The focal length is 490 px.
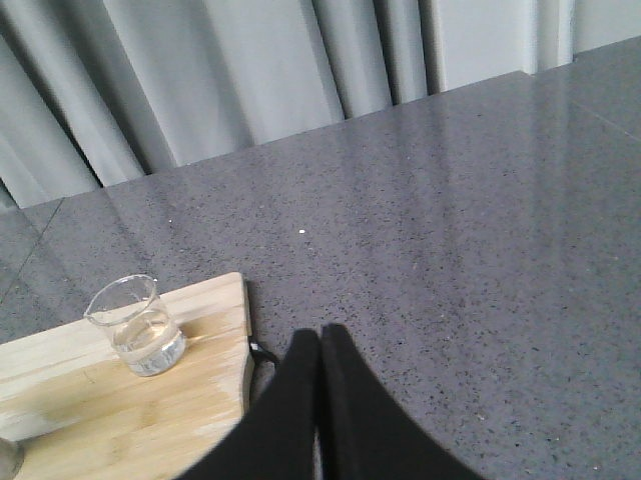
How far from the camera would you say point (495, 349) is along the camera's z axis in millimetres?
332

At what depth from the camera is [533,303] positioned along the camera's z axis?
356mm

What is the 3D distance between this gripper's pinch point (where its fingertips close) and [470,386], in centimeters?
22.8

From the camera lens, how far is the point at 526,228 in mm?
423

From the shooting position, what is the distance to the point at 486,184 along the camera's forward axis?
49.2 centimetres

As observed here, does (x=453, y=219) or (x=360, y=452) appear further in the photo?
(x=453, y=219)

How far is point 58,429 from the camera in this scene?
1.123 ft

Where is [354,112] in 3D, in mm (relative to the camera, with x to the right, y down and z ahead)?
(42, -168, 704)

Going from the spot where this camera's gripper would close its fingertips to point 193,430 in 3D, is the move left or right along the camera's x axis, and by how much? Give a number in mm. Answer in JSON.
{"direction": "left", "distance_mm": 84}

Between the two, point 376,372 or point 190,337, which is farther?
point 190,337

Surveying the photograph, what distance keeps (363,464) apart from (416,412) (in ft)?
0.868

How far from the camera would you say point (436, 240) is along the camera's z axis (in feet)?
1.441

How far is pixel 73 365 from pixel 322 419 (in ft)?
1.195

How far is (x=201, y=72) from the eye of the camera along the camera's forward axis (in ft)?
2.132

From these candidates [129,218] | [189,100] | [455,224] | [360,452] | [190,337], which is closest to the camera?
[360,452]

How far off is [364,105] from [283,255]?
1.032ft

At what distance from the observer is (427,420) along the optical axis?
11.93 inches

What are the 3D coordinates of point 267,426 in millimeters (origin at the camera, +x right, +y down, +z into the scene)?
(-9, 30, 74)

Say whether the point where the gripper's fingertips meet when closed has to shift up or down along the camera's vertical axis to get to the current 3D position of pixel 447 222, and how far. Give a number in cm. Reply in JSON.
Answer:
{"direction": "up", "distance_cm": 3.8}

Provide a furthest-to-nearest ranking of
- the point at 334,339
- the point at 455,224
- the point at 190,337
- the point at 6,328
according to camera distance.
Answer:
the point at 6,328 > the point at 455,224 > the point at 190,337 > the point at 334,339

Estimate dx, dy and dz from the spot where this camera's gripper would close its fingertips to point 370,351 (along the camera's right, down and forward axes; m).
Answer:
(0.032, 0.057, 0.239)

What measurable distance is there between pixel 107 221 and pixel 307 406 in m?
0.604

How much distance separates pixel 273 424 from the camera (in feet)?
0.245

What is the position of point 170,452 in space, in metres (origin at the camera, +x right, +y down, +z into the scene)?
(-0.095, 0.138, 0.307)

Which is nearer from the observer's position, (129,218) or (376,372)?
(376,372)

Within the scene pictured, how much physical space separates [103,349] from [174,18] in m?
0.415

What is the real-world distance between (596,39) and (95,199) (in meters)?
0.726
